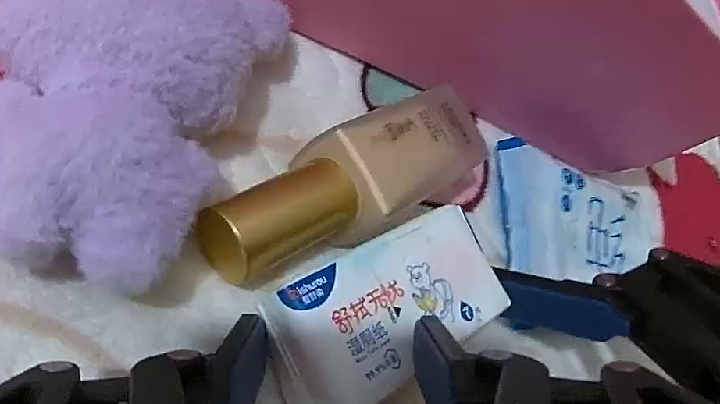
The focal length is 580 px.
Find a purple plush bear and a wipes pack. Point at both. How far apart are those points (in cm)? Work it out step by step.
Purple plush bear: at (123, 51), depth ~ 13.5 cm
Wipes pack: at (340, 323), depth ~ 15.8 cm
Difference in the image plane ~ 8.9 cm
Depth difference = 15.8 - 13.5 = 2.3 cm
Straight-line distance = sqrt(difference in the image plane**2 + depth difference**2) = sqrt(8.9**2 + 2.3**2) = 9.2 cm
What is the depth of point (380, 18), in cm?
20.5
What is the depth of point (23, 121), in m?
0.12
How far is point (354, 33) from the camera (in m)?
0.21
